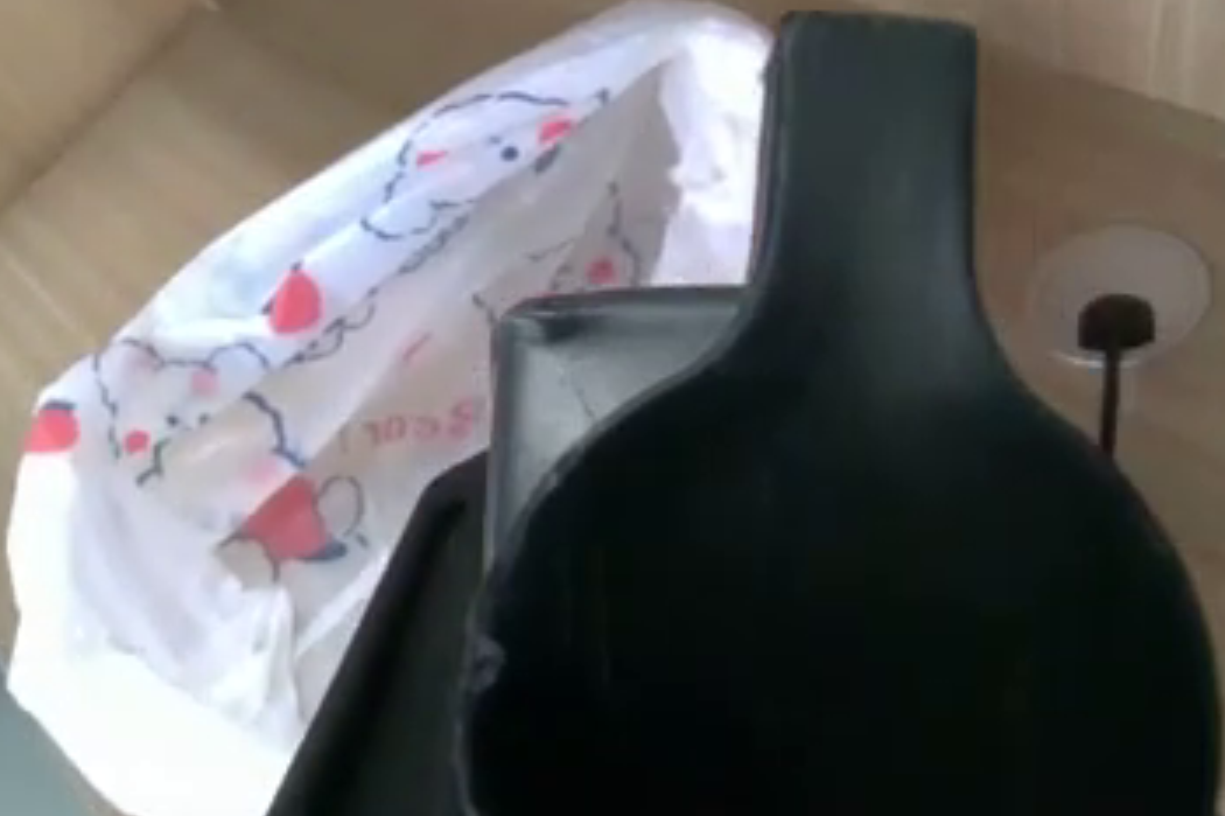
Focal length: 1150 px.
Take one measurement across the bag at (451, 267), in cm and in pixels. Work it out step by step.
True size ≈ 33.4 cm
Opposite edges: (46, 731), (682, 4)
Apparent size = √((682 - 46)² + (731 - 4)²) = 966 px
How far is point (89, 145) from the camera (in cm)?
70.0
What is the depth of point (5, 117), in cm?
69.2
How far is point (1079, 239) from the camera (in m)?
0.412
